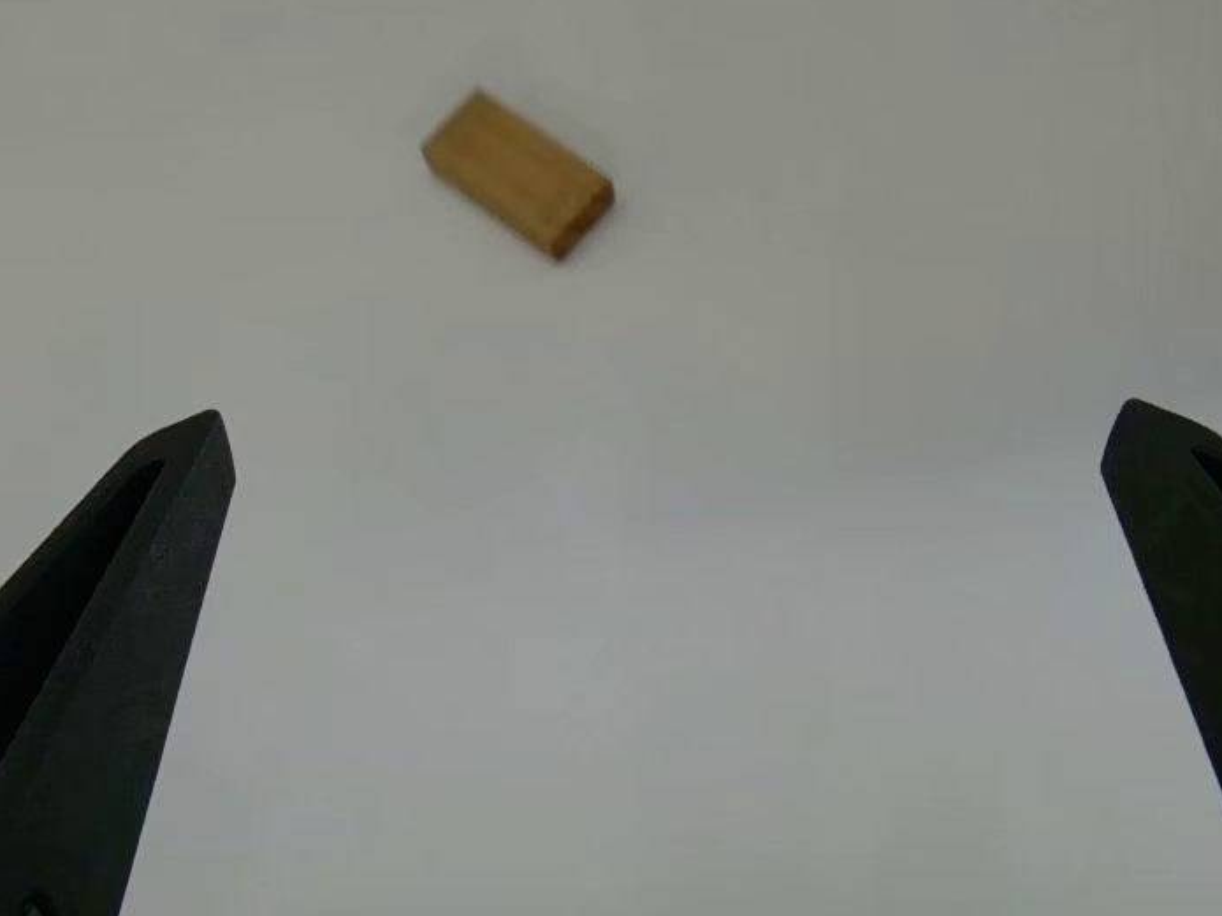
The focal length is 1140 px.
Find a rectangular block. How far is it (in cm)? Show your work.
Position in the image: (498, 160)
Edges: (489, 212), (546, 134)
Apparent size = sqrt((546 - 489)^2 + (212 - 134)^2) = 97 px
Real size: about 3.1 cm
Distance from the camera = focal length * real size / apparent size = 1140 * 3.1 / 97 = 36.4 cm
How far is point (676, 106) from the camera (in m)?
0.377
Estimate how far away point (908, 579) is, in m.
0.325
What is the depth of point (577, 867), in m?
0.314
